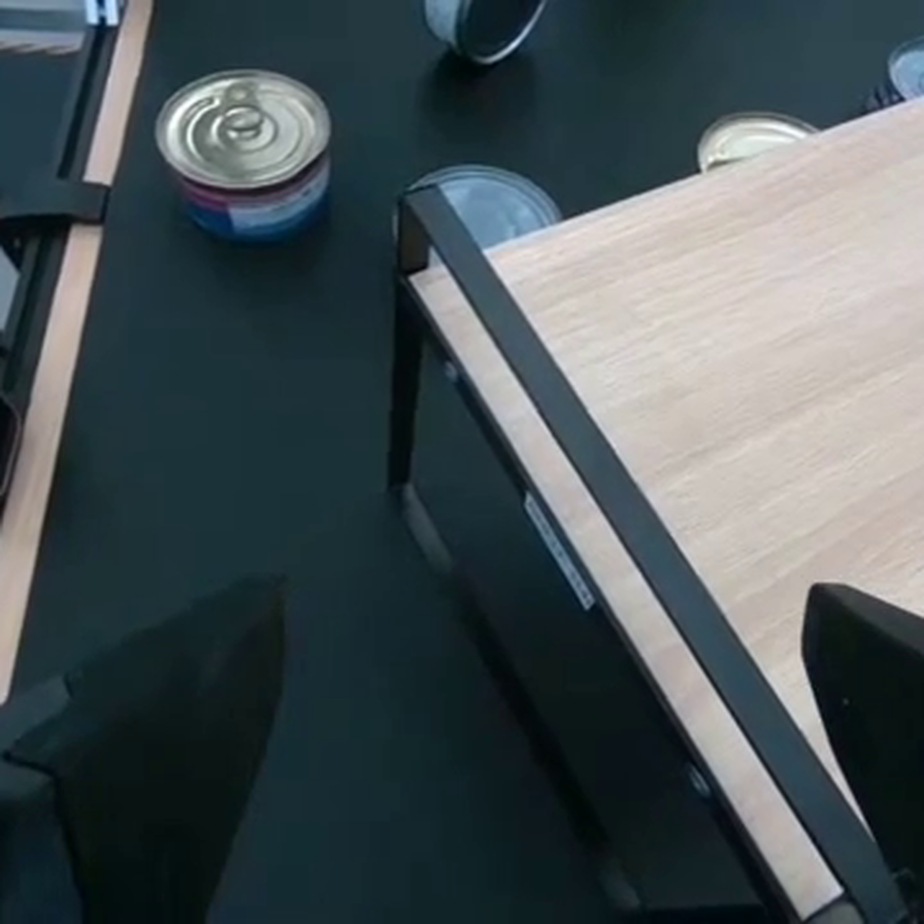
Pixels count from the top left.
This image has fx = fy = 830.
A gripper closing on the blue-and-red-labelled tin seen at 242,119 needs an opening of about 8 centimetres.
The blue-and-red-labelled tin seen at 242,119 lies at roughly 43 centimetres from the camera.
